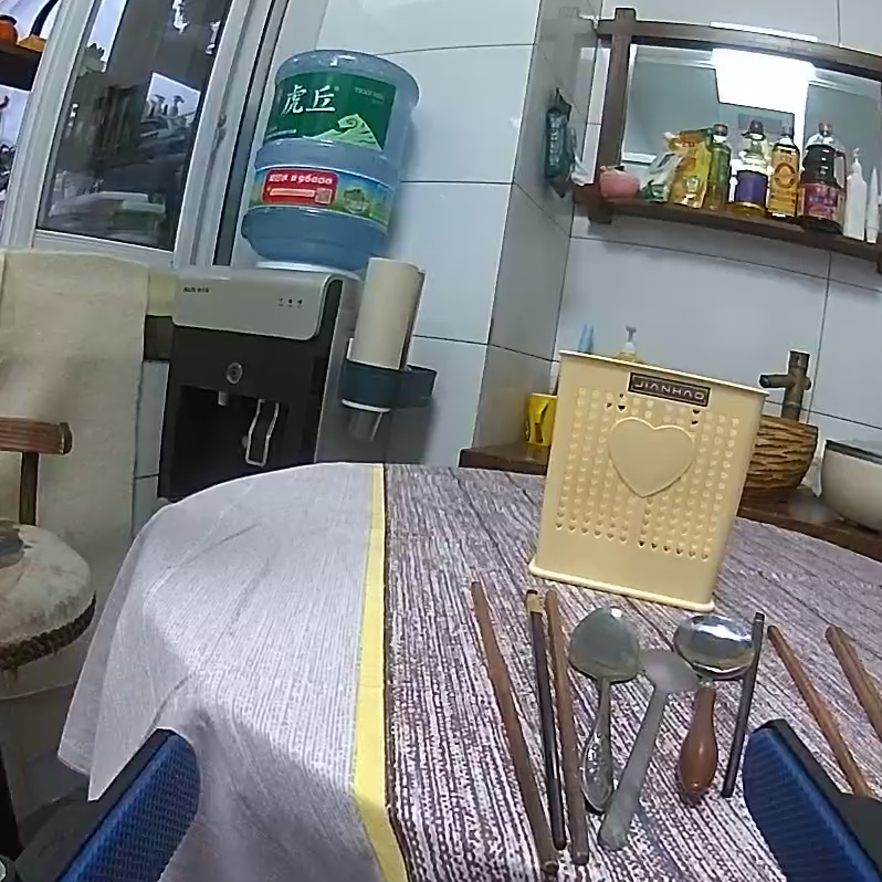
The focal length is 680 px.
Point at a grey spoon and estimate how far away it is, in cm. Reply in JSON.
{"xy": [668, 675], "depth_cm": 32.5}
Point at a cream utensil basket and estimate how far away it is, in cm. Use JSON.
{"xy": [649, 457], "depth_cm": 43.2}
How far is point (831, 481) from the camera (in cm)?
99.0
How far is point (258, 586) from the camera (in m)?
0.37
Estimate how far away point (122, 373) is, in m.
1.01
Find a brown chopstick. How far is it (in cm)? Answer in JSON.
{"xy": [840, 641], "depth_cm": 41.1}
